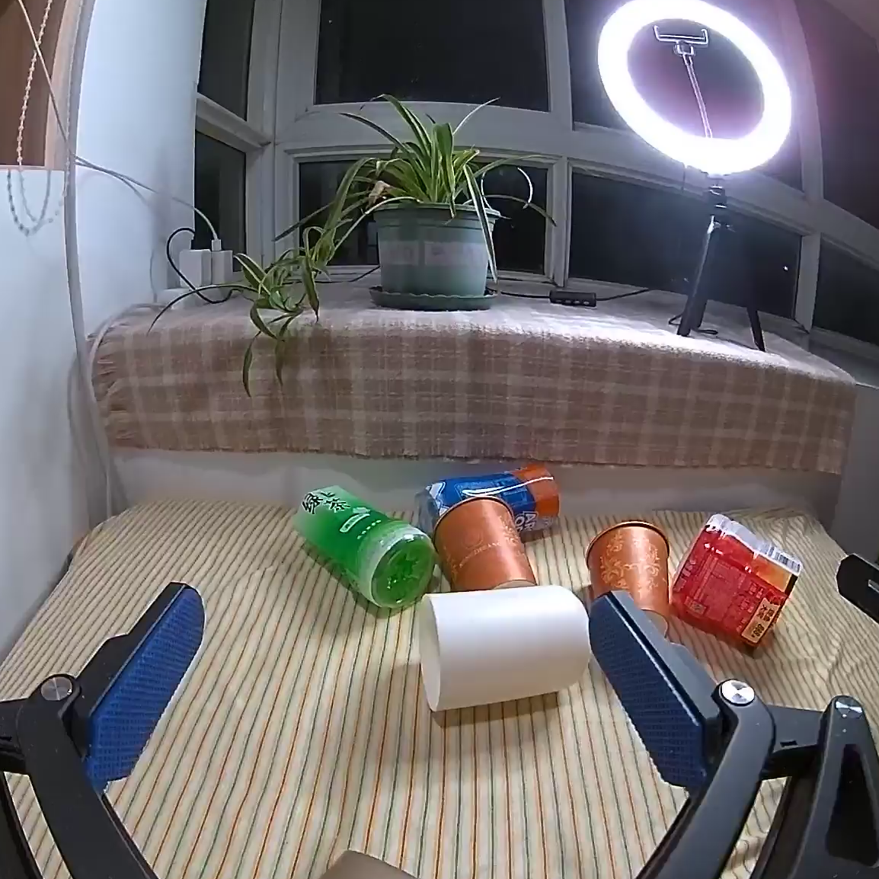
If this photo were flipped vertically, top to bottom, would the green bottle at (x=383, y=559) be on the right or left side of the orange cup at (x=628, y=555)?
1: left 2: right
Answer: 1: left
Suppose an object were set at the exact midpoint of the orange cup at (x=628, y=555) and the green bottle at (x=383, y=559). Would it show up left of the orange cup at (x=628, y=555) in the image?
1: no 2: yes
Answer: 2: yes
